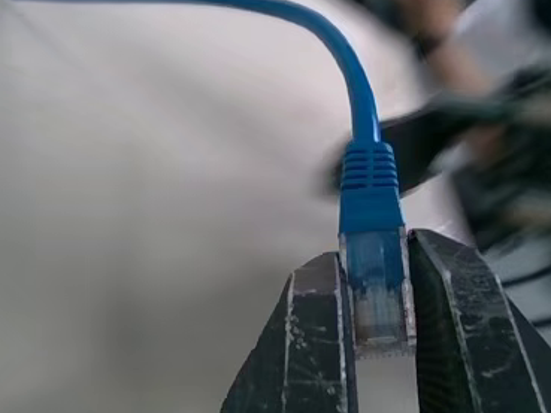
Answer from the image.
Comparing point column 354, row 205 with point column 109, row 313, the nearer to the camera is point column 354, row 205.
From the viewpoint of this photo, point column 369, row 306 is 8.6 cm away.
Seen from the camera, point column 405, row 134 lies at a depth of 20.6 cm.
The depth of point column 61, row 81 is 23.9 cm.
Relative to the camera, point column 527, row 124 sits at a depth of 18.4 cm.
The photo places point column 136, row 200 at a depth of 20.9 cm.
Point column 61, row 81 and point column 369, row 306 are 19.2 cm apart.
